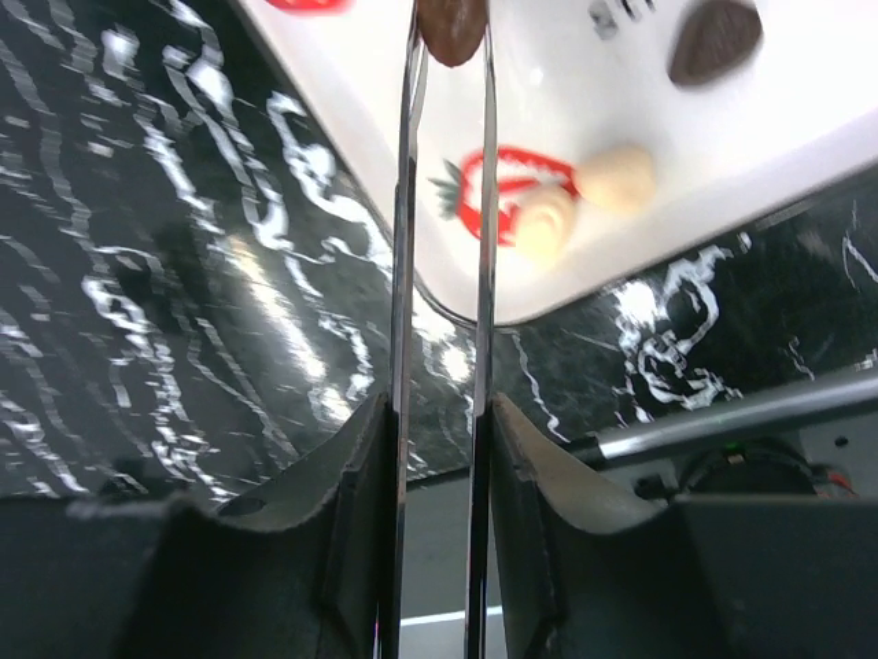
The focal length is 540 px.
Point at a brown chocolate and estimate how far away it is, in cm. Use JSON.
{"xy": [720, 35], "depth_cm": 20.3}
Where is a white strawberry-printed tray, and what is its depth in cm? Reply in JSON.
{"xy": [738, 144], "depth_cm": 22.2}
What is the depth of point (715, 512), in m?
0.033
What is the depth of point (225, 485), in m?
0.395
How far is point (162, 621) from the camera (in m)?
0.033
